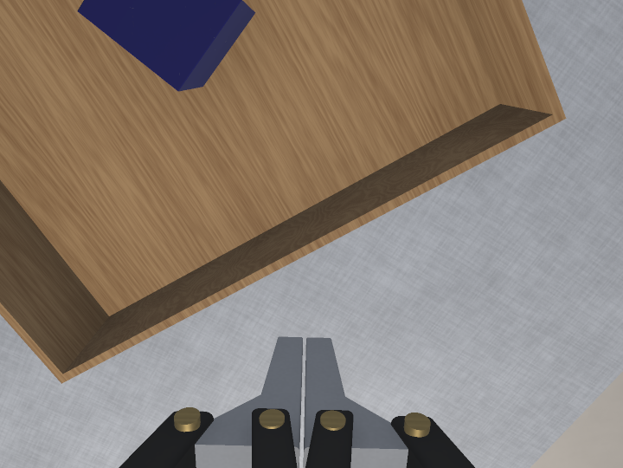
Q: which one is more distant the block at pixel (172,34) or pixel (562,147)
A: pixel (562,147)
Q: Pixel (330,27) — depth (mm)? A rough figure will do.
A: 235
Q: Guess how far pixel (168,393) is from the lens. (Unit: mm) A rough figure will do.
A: 312
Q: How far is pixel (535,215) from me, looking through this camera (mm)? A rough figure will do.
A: 271
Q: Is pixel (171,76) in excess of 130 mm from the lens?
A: Yes.
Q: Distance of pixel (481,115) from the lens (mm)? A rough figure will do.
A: 246
